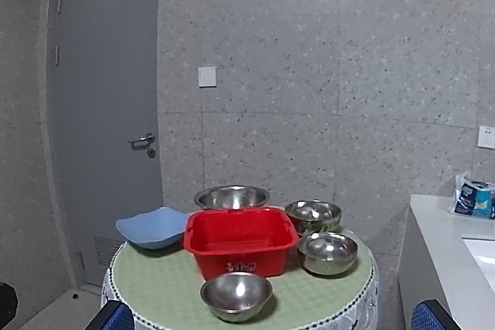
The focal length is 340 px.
Query: Tell me the width of the steel bowl at (236, 298) in the real world.
Result: About 11.0 cm
Query: Now determine: the red tray at (254, 239) or the steel bowl at (236, 298), which is farther from the camera?
Result: The red tray
Query: How far is the blue square plate at (155, 229) from where the picture was taken?
Result: About 79.2 cm
